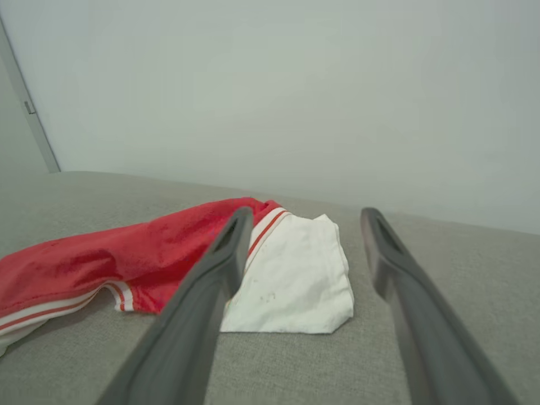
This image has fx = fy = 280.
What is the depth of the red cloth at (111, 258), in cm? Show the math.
Actual size ≈ 7.8 cm
Endpoints: (105, 230), (124, 310)
Size in pixels = √((124 − 105)² + (310 − 230)²) = 82 px
Depth = focal length × actual size ÷ size in pixels = 280 × 7.8 ÷ 82 = 26.6 cm
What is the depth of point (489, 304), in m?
0.271
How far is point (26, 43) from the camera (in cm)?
67.8
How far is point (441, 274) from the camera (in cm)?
30.8
